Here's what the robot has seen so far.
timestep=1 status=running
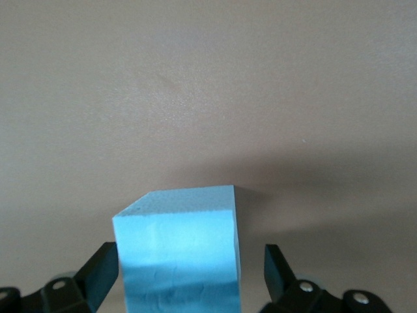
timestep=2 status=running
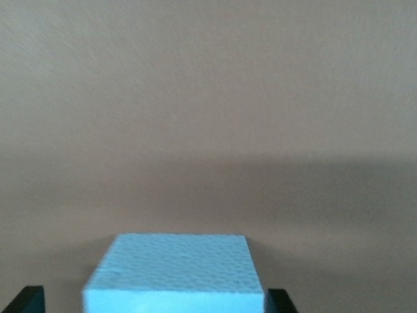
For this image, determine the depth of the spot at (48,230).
around 18.1 cm
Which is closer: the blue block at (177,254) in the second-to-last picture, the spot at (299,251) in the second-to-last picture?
the blue block at (177,254) in the second-to-last picture
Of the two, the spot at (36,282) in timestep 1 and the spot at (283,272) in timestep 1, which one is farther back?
the spot at (36,282) in timestep 1
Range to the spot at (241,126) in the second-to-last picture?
around 17.3 cm
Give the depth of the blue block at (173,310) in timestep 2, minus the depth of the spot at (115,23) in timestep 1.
-4.7 cm
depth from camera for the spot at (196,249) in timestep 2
around 16.5 cm
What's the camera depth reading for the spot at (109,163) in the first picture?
around 18.4 cm
